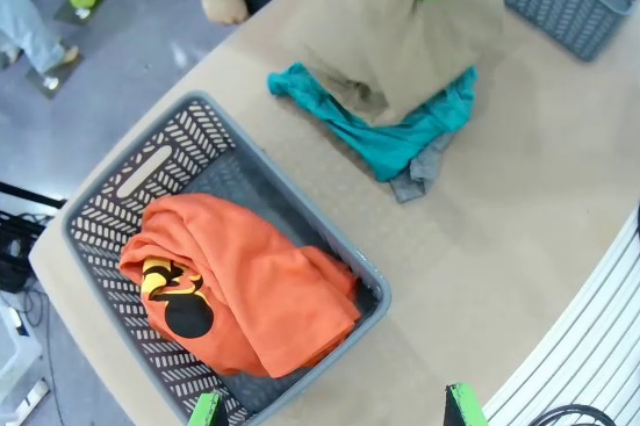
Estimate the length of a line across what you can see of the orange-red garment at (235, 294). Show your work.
Real size ≈ 16.0 cm
Opposite edges: (199, 360), (273, 226)
Size in pixels = √((273 - 199)² + (360 - 226)²) = 153 px
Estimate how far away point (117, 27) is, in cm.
169.6
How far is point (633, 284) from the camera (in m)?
0.565
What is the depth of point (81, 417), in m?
1.425
